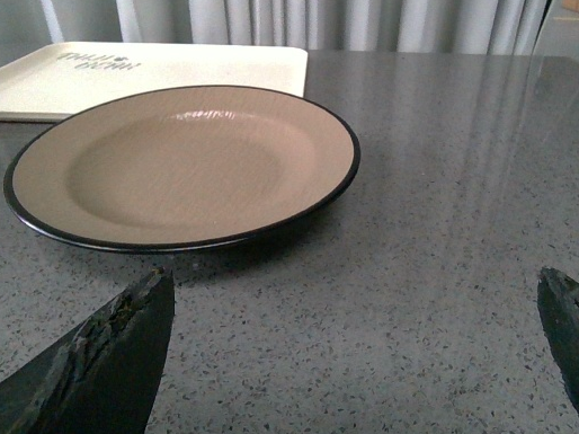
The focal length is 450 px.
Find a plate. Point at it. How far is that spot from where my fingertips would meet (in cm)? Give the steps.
Where the fingertips would meet: at (345, 281), depth ≈ 10.0 cm
Plate: at (193, 168), depth ≈ 33.6 cm
Forward = object depth − fingertip depth = 33.6 − 10.0 = 23.6 cm
Right of the fingertips ≈ -9.5 cm
Down from the fingertips ≈ -3.1 cm
Straight-line distance = √(forward² + right² + down²) = √(23.6² + (-9.5)² + (-3.1)²) = 25.6 cm
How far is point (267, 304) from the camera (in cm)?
24.5
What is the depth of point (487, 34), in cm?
71.8
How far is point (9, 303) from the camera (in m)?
0.241
